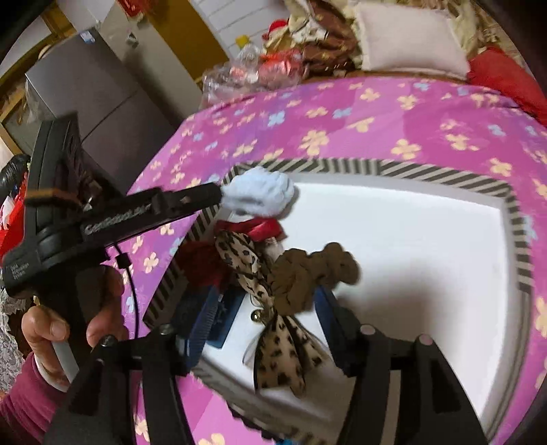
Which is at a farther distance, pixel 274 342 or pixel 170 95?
pixel 170 95

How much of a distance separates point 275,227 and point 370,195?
0.10m

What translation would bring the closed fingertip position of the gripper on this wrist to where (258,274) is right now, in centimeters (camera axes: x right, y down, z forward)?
(-0.5, -0.4, 3.7)

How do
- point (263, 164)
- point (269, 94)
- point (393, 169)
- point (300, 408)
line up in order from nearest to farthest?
1. point (300, 408)
2. point (393, 169)
3. point (263, 164)
4. point (269, 94)

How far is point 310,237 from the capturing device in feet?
0.65

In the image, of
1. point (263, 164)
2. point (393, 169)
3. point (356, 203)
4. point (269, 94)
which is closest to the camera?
point (393, 169)

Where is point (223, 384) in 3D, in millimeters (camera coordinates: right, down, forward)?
(-34, 124, 139)

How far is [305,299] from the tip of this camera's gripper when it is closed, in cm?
3.0

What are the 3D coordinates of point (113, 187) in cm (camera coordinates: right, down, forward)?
(-89.3, -28.1, 98.9)

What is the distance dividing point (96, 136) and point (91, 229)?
3.974 ft

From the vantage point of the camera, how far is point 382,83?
31.8 cm

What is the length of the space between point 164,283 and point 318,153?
24.8 centimetres

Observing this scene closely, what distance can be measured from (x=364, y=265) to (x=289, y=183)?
0.388 ft

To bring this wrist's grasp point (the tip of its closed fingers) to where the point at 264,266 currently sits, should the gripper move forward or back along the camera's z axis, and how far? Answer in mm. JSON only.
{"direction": "forward", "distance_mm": 46}

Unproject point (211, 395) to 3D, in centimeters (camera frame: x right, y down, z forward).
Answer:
(-4.9, 15.0, 14.7)

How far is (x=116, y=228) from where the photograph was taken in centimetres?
9.2

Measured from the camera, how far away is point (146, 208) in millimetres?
101

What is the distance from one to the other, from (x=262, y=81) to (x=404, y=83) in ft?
1.71

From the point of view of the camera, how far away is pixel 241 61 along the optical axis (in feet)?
2.12

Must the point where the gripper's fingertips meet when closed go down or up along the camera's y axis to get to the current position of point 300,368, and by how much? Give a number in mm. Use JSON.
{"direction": "down", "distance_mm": 48}

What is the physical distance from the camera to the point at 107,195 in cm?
102.6

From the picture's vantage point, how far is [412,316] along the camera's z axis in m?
0.12

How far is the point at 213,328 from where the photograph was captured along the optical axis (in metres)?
0.17

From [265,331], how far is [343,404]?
83mm

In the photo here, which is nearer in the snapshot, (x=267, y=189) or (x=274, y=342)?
(x=274, y=342)

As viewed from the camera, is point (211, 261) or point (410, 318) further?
point (211, 261)

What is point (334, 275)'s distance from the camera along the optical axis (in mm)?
148
